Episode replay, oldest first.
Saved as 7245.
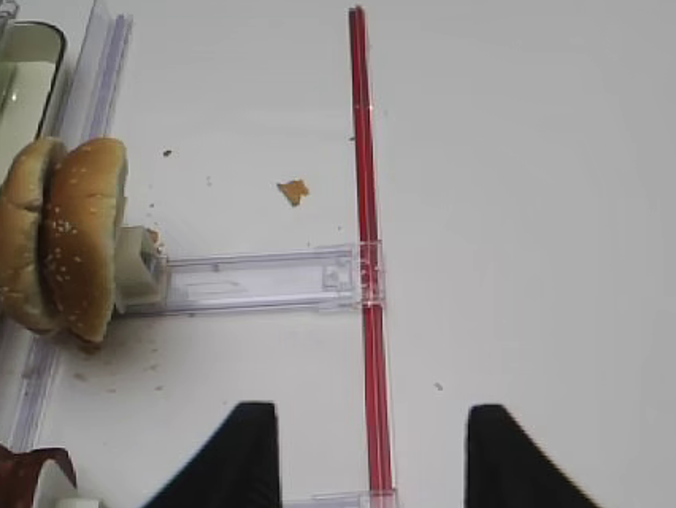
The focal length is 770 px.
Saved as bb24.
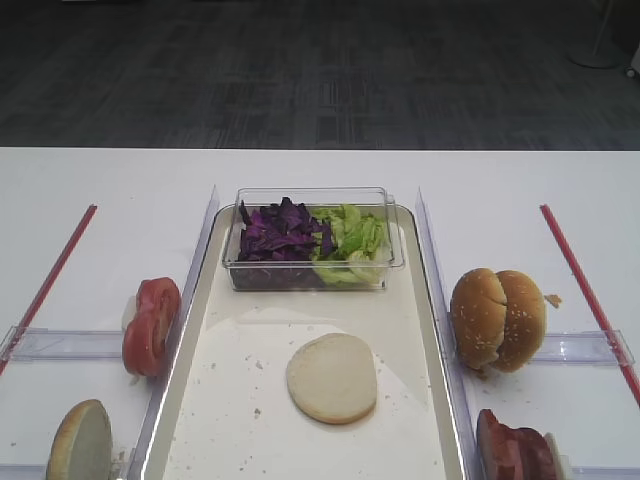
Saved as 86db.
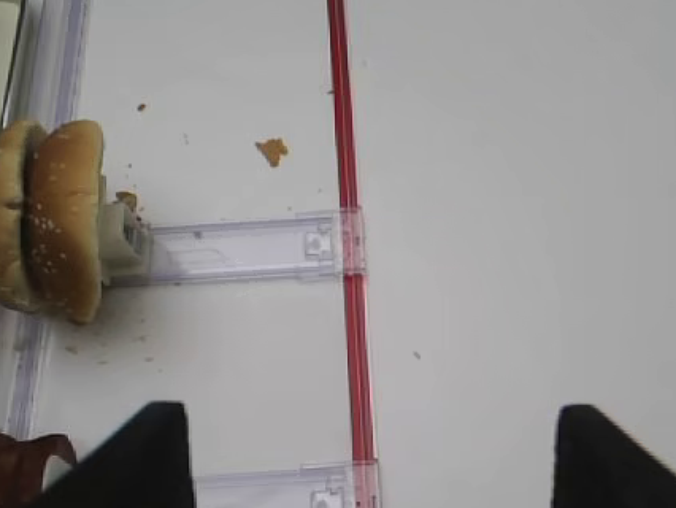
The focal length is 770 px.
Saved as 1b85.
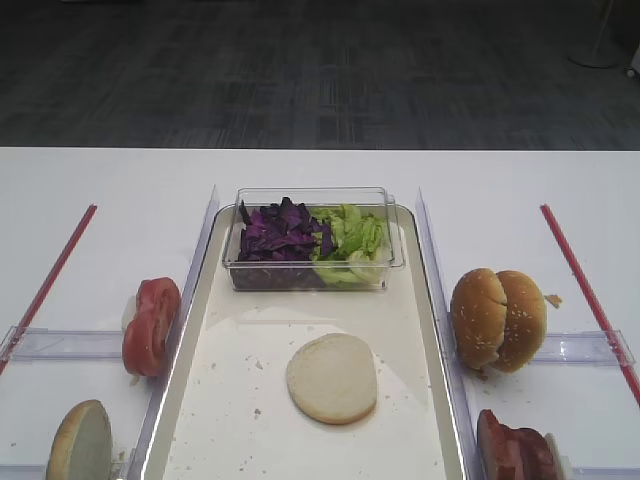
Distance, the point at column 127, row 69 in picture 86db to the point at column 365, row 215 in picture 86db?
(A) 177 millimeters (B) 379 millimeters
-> (A)
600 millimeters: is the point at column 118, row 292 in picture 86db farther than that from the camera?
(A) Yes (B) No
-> (B)
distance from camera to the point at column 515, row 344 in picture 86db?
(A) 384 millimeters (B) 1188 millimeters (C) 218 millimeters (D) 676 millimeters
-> (A)
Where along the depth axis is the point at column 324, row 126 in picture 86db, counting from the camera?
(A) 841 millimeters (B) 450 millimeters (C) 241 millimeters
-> (B)
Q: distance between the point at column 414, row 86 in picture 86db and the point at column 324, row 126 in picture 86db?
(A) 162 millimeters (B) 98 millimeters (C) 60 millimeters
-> (C)
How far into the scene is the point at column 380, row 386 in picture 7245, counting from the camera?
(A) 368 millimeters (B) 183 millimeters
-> (A)
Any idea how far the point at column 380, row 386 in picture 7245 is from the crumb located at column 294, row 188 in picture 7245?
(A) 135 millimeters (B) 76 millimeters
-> (A)
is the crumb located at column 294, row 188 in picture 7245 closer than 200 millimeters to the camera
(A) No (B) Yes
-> (A)
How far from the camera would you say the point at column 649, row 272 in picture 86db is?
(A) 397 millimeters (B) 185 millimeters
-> (A)
